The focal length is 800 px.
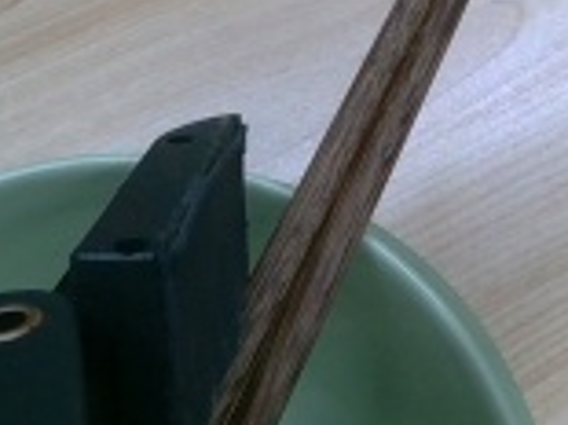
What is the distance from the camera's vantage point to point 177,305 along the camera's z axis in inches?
2.93

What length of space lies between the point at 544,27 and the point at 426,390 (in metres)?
0.116

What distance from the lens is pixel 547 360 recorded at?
17.3cm

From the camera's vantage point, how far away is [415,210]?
18.6 centimetres

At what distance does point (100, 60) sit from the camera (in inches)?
8.09

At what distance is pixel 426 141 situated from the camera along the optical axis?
0.191 metres

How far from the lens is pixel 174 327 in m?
0.074

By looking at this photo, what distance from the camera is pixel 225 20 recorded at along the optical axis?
0.675 ft

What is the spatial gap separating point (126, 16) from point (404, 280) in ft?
0.422

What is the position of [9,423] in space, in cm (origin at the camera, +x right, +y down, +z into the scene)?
(-1.9, 1.5, 6.0)

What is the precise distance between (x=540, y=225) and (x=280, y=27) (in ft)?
0.269

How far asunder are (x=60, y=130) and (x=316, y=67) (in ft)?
0.213

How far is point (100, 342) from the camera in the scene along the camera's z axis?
7.5 cm

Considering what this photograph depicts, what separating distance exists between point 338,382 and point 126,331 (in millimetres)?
74

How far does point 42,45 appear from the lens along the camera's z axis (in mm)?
208

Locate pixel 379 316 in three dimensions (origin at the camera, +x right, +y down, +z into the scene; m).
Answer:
(0.013, 0.014, 0.105)

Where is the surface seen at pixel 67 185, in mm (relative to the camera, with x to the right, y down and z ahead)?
(-32, -4, 122)
